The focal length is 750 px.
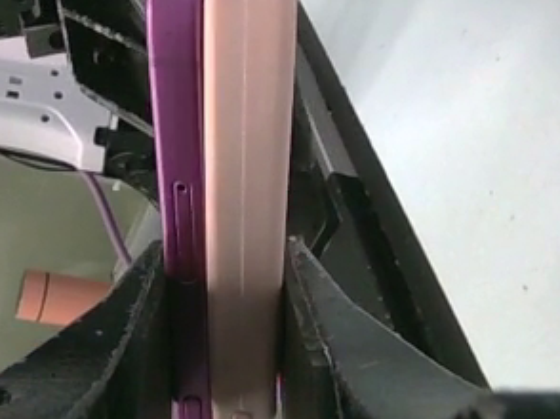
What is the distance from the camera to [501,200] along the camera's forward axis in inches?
14.17

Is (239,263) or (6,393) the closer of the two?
(6,393)

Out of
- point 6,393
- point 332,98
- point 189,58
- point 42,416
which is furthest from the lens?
point 332,98

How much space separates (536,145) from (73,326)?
0.951 feet

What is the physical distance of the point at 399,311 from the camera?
41.9 centimetres

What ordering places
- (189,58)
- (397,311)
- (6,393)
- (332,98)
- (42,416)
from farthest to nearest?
(332,98)
(397,311)
(189,58)
(6,393)
(42,416)

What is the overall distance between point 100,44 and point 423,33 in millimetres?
282

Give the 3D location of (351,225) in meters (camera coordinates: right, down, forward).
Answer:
(0.045, 0.010, 0.479)

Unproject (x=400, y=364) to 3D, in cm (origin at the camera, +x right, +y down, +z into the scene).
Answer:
(1.3, 1.7, 8.6)

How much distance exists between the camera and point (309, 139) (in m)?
0.551

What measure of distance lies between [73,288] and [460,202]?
0.671 metres

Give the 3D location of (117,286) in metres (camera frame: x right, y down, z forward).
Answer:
(-0.025, 0.012, 0.114)

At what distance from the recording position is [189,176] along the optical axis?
115 millimetres

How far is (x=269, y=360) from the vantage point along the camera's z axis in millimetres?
125

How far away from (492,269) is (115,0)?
228mm

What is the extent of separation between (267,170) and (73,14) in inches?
4.76

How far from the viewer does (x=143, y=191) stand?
1.738 feet

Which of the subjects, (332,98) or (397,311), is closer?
(397,311)

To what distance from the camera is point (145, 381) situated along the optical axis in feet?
0.259

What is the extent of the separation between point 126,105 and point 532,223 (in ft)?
0.677

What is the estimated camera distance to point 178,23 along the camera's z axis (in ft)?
0.335

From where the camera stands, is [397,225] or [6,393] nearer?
[6,393]

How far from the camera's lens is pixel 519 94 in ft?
1.188
